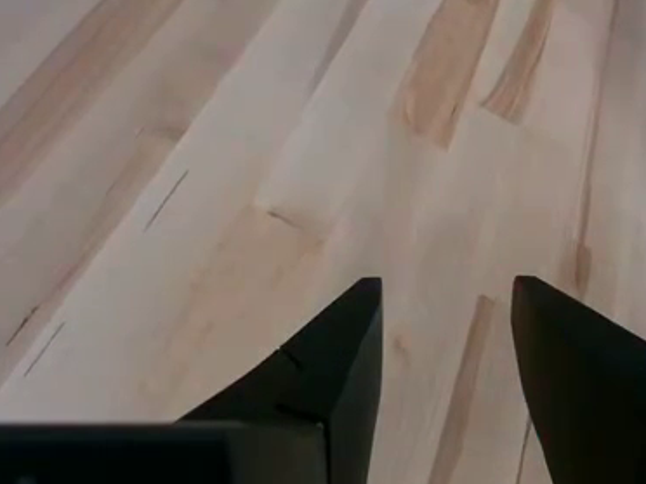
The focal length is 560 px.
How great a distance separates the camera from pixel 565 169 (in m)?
0.363

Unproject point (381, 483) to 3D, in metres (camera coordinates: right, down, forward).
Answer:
(0.026, 0.106, 0.254)

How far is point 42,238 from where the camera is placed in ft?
0.865

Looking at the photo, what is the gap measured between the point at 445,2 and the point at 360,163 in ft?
0.547

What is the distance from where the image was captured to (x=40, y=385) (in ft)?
0.790

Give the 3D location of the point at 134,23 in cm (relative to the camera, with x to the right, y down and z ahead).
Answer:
(-10.1, -11.9, 32.1)

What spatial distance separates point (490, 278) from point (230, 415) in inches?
10.61

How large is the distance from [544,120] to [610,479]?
0.352 metres

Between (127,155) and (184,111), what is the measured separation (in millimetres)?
38

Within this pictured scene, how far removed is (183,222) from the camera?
0.924 feet

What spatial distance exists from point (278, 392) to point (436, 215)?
0.265 m

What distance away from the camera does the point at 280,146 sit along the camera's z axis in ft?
1.026

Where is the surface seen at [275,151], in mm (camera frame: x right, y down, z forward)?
(-25, -49, 310)

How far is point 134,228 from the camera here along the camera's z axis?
0.275m

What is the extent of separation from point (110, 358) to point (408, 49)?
0.839 feet

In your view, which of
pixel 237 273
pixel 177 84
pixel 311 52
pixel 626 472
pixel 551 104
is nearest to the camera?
pixel 626 472

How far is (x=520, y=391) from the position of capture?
11.35 inches

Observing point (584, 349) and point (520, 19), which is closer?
point (584, 349)

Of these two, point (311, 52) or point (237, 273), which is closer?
point (237, 273)

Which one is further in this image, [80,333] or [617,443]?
[80,333]

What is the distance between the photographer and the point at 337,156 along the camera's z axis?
32.0 cm

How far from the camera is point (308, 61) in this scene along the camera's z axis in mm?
343

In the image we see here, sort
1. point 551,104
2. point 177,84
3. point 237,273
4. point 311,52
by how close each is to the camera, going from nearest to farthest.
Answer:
point 237,273, point 177,84, point 311,52, point 551,104
